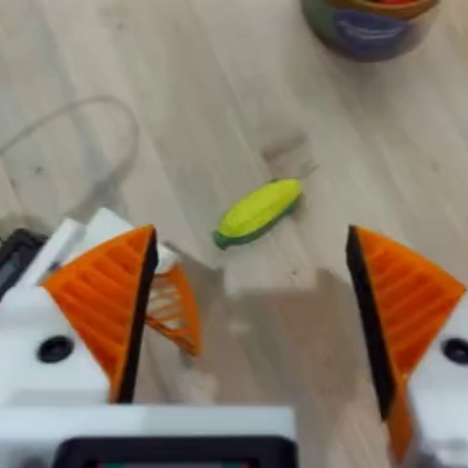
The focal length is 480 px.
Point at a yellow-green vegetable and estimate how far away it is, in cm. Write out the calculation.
Location: (259, 212)
Endpoints: (214, 243), (300, 182)
Size in pixels = √((300 - 214)² + (243 - 182)²) = 105 px
Real size ≈ 9.6 cm
Distance = focal length × real size / size in pixels = 480 × 9.6 / 105 = 43.9 cm
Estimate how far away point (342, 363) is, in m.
0.434
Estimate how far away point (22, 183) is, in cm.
45.4
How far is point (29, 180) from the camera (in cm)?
45.4
